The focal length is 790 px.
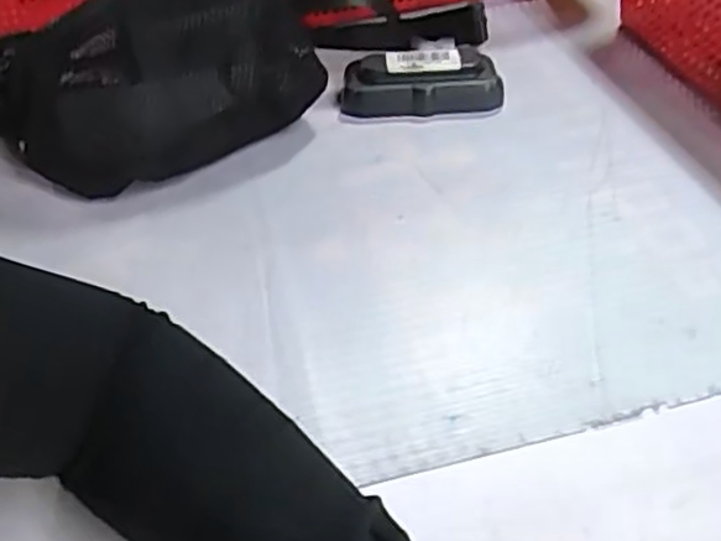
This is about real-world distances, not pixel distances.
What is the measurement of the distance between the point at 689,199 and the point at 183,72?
310 mm

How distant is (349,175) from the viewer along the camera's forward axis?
50.0 centimetres

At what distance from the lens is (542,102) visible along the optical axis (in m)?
0.564

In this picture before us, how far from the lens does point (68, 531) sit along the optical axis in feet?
1.033

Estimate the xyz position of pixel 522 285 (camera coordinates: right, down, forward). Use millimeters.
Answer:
(86, 8, 416)

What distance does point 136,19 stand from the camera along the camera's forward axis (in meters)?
0.458

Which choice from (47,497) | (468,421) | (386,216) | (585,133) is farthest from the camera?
(585,133)

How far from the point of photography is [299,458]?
277 mm

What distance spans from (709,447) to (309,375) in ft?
0.599

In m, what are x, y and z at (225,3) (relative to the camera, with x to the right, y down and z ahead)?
(-0.075, -0.148, 0.452)

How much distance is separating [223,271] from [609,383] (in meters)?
0.207

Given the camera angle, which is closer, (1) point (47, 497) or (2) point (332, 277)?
(1) point (47, 497)

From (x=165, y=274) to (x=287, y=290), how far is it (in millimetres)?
66

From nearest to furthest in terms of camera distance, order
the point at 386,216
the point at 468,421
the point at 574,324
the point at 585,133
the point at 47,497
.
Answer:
the point at 47,497 → the point at 468,421 → the point at 574,324 → the point at 386,216 → the point at 585,133

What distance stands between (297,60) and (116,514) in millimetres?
303

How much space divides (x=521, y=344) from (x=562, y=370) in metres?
0.024

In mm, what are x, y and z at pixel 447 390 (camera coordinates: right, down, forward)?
(40, 56, 364)

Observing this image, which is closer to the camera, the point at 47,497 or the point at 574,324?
the point at 47,497

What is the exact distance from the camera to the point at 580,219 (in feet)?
1.497

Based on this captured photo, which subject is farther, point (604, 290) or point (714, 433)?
point (604, 290)

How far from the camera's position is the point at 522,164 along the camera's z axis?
0.493 m

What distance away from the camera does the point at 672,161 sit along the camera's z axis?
0.510 m

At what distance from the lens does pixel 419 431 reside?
1.144 ft
